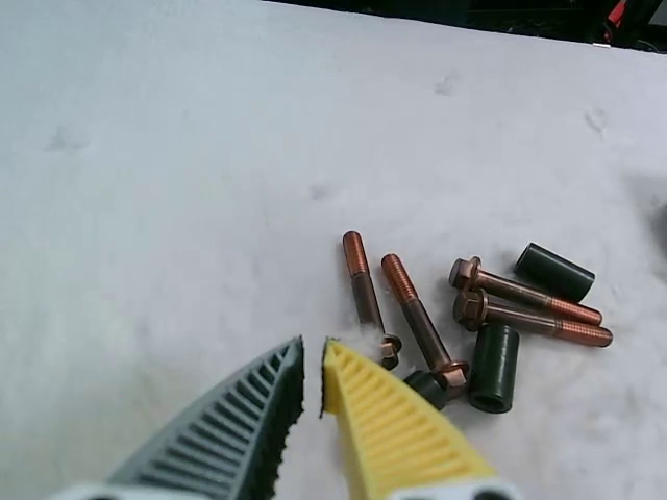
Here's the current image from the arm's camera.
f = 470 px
Input: Next, the distance between the point at column 270, row 323 and the point at column 219, row 147. Give it in cm.
Output: 14.3
Input: How much is the distance from the point at column 246, row 64 to the point at column 262, row 283, in cm?
Output: 21.7
Input: Now determine: the point at column 428, row 134 or the point at column 270, row 323, which is farther from the camera?
Output: point at column 428, row 134
Input: Guess how far the point at column 219, row 147 is from the lens. Give it in cm.
Output: 32.0
Input: Camera-wise, the point at column 246, row 64 or the point at column 242, row 450, which is closer?
Output: point at column 242, row 450
Input: Please give distance of the point at column 372, row 451 from the point at column 428, row 134. Give it in cm.
Output: 28.1
